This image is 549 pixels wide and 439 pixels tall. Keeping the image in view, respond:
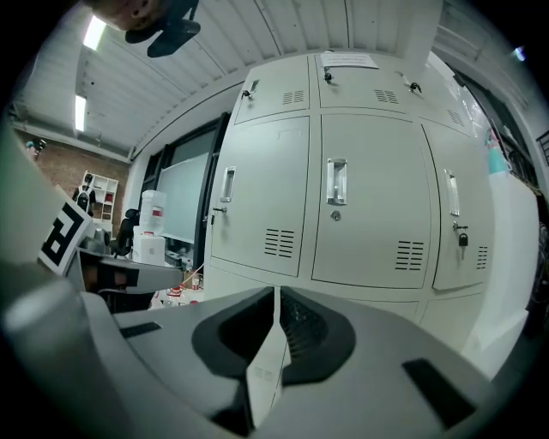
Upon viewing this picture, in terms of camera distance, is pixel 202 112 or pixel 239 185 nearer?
pixel 239 185

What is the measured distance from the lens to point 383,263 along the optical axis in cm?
20.7

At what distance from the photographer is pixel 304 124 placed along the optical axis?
0.956ft

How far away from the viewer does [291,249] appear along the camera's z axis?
274 millimetres

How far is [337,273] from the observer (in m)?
0.237

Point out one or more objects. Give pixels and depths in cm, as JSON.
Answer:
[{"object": "shiny recessed handle", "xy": [337, 182], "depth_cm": 25.3}, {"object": "pale grey metal lockers", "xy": [359, 206], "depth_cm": 23.4}]

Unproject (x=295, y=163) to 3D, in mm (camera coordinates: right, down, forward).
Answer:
(48, -135, 290)

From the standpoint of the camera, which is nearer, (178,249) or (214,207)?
(214,207)

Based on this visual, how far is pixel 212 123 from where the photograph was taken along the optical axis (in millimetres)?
1605

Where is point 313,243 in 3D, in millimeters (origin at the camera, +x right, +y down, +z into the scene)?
(79, 48, 259)

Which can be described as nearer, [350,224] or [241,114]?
[350,224]

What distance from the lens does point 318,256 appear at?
0.830ft

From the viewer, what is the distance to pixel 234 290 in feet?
1.034

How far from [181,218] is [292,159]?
6.523ft

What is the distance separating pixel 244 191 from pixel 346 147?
10.63 inches

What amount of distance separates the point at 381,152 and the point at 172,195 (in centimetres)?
254.7

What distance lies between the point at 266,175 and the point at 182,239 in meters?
1.905

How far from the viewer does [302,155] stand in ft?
0.938
